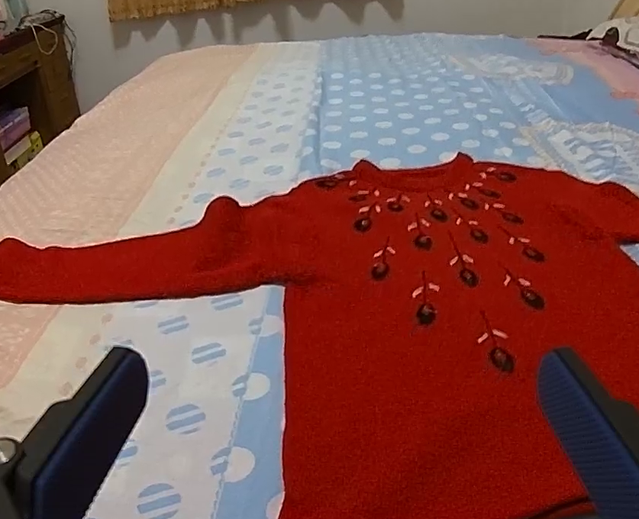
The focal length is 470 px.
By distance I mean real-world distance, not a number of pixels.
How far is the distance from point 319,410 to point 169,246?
0.292m

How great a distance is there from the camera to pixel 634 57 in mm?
1094

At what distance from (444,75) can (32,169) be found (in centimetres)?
90.9

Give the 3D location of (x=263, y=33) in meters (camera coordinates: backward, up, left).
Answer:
(-2.197, 1.157, 0.302)

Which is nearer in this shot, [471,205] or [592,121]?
[471,205]

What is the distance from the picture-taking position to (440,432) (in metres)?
0.281

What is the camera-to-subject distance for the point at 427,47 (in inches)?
50.60

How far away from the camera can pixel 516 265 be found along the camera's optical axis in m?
0.433

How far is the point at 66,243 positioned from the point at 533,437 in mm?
554

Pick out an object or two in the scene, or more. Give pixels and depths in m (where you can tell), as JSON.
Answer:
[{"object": "small red knitted sweater", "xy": [430, 369], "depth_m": 0.335}, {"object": "bed", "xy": [86, 369]}]

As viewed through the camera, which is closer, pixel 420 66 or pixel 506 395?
pixel 506 395

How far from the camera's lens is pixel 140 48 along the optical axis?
221.2 centimetres

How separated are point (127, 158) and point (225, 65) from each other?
59.6cm

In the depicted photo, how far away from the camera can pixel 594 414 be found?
7.9 cm

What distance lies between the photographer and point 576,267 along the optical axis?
0.413 m

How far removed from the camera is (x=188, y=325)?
0.414 meters

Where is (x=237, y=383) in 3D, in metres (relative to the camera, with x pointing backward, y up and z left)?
(-0.352, -0.097, 0.064)

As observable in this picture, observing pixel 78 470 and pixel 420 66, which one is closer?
pixel 78 470
